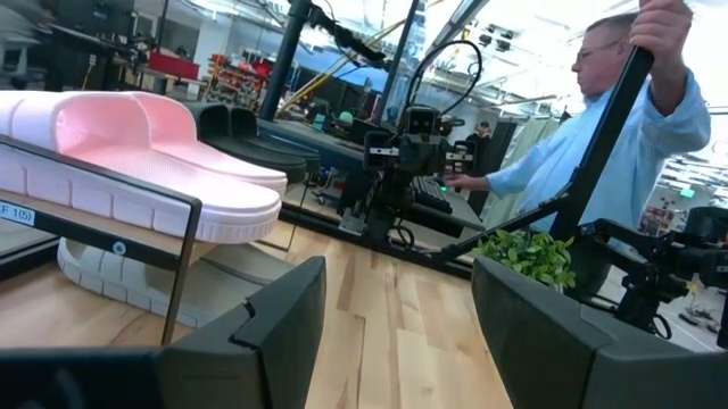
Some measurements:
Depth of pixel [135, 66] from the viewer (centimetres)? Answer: 339.8
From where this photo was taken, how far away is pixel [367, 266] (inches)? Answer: 25.3
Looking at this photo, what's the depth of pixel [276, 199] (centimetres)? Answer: 29.9
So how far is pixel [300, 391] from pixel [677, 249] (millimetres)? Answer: 811
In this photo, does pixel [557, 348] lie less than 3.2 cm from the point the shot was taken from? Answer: no
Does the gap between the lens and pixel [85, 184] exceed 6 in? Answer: yes
